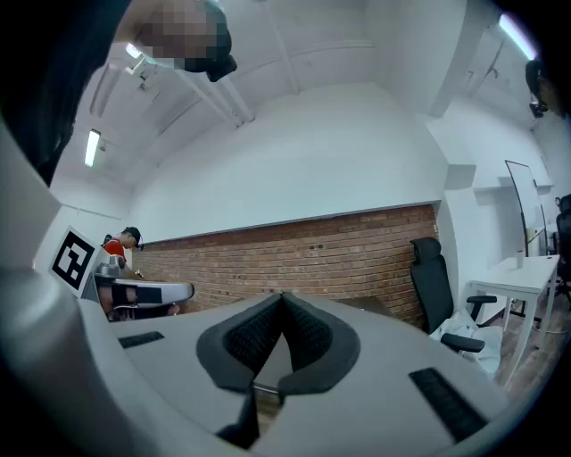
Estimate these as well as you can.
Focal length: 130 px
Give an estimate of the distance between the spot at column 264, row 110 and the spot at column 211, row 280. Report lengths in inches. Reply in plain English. In the real scene, the spot at column 264, row 110 and the spot at column 211, row 280 are separated by 88.4 in, point to point.
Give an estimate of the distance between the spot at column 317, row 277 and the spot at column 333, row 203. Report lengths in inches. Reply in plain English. In the real scene, the spot at column 317, row 277 and the spot at column 333, row 203 are separated by 23.8 in, point to point.
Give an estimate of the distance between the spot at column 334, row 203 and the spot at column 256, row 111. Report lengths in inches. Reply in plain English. In the real scene, the spot at column 334, row 203 and the spot at column 256, row 111 are separated by 65.9 in, point to point.
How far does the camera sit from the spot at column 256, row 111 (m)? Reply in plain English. The spot at column 256, row 111 has a depth from the camera of 1.492 m.
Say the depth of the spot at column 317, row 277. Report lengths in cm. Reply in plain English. From the lens, the spot at column 317, row 277 is about 105.7 cm away.
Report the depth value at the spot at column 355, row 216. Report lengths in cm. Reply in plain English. From the viewpoint of this photo, the spot at column 355, row 216 is 104.7 cm away.
